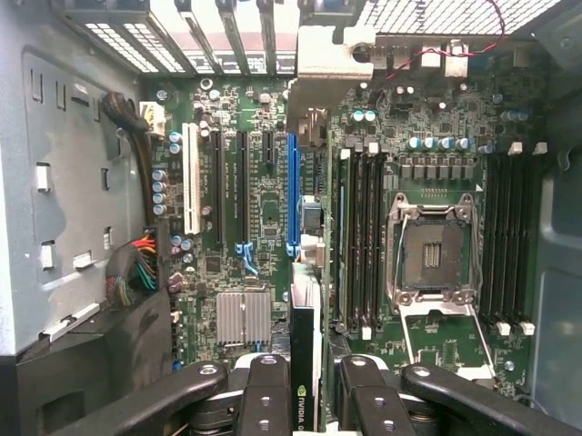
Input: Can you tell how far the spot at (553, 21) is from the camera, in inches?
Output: Approximately 8.7 inches
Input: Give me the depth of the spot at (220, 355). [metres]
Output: Approximately 0.306 metres
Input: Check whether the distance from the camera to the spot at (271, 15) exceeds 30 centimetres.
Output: No
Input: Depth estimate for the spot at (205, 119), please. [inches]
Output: Approximately 11.3 inches
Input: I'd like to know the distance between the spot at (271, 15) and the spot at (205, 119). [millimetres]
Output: Approximately 122 millimetres
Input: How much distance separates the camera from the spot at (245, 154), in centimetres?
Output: Approximately 28.3 centimetres
